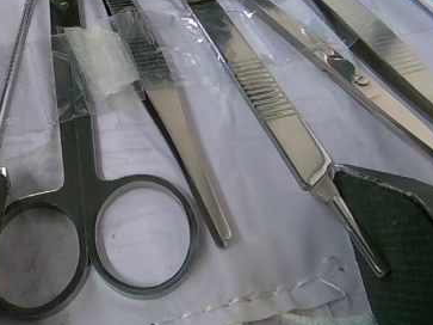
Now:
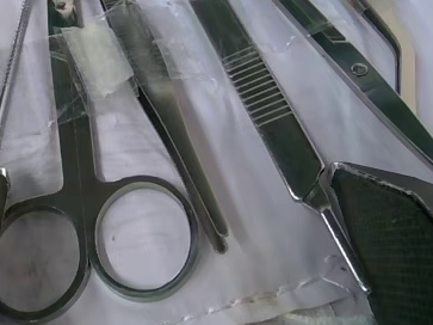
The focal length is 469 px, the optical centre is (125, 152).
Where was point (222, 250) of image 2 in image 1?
[221, 249]
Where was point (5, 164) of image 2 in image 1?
[6, 161]
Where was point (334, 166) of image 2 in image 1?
[335, 168]
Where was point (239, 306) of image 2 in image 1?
[237, 305]
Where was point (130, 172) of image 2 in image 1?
[131, 171]
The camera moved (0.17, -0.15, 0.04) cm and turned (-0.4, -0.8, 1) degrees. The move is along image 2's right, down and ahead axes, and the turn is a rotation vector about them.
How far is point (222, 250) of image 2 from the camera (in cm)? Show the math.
In image 1: (221, 249)
Lens distortion: small
Without the rotation = (221, 249) rotated by (0.4, 0.8, -1) degrees = (229, 244)
Shift in x = 229 − 222 = 7 px, too small to triangulate
Depth by eye ≈ 9.5 cm
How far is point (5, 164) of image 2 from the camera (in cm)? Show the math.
In image 1: (6, 161)
Lens distortion: small
Without the rotation = (6, 161) rotated by (0.4, 0.8, -1) degrees = (13, 160)
Shift in x = 13 − 5 = 8 px, too small to triangulate
Depth by eye ≈ 10.9 cm
